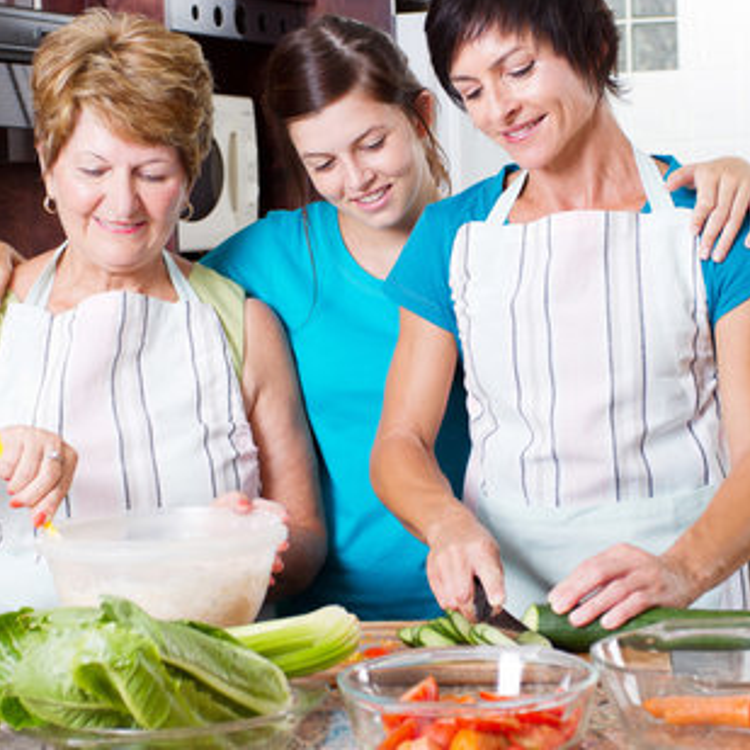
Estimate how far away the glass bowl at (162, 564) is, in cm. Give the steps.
Edge pixels: (47, 565), (286, 546)
True size ≈ 19.3 cm
Size in the image = √((286 - 47)² + (565 - 546)²) = 240 px
Focal length ≈ 1480 px
Depth = focal length × true size / size in the image = 1480 × 19.3 / 240 = 119.0 cm
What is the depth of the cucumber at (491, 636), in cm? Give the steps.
Edge pixels: (471, 633), (513, 636)
True size ≈ 3.4 cm
Size in the image = √((513 - 471)² + (636 - 633)²) = 42 px
Depth = focal length × true size / size in the image = 1480 × 3.4 / 42 = 119.8 cm
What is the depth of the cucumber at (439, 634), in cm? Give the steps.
Edge pixels: (418, 638), (458, 639)
True size ≈ 3.3 cm
Size in the image = √((458 - 418)² + (639 - 638)²) = 40 px
Depth = focal length × true size / size in the image = 1480 × 3.3 / 40 = 122.1 cm
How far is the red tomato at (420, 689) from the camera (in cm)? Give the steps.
Edge pixels: (401, 696), (439, 696)
True size ≈ 2.6 cm
Size in the image = 439 - 401 = 38 px
Depth = focal length × true size / size in the image = 1480 × 2.6 / 38 = 101.3 cm
